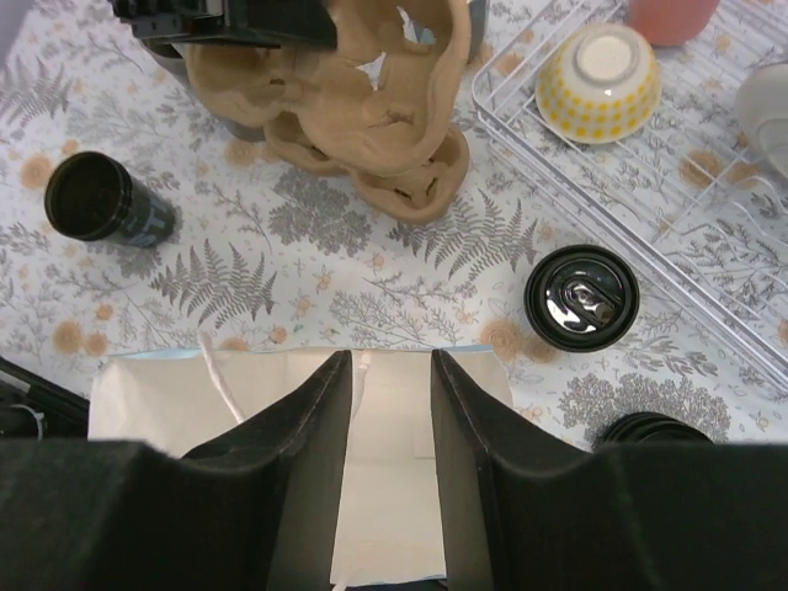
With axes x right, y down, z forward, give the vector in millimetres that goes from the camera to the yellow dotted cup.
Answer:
(189, -198, 440)
